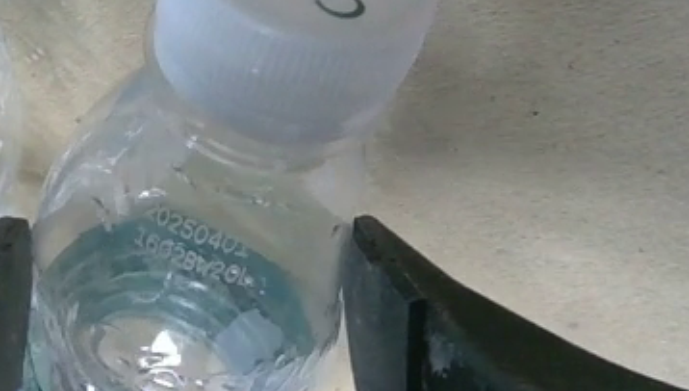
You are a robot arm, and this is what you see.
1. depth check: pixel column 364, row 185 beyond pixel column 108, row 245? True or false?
True
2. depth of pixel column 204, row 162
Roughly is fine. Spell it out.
Eleven centimetres
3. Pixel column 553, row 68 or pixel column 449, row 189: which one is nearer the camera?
Pixel column 553, row 68
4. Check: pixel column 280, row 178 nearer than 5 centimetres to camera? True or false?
False
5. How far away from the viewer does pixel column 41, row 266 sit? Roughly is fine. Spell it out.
Thirteen centimetres
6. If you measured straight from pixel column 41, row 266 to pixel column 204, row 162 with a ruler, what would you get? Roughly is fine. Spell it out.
Four centimetres
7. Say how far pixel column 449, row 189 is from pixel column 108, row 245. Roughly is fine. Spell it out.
Seven centimetres
